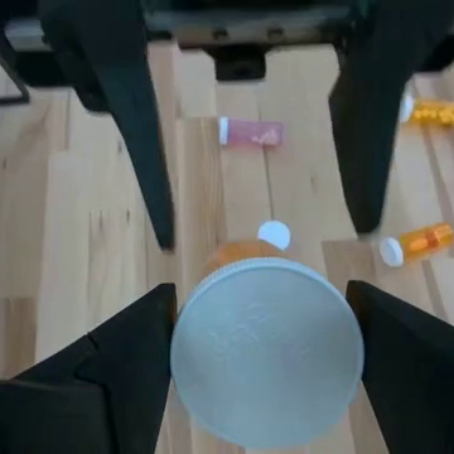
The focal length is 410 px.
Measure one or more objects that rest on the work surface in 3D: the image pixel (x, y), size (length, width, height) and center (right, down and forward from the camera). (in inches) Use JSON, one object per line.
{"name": "pink bottle", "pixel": [232, 131], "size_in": [2.6, 0.9, 0.7], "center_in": [1.0, -3.9, 16.6]}

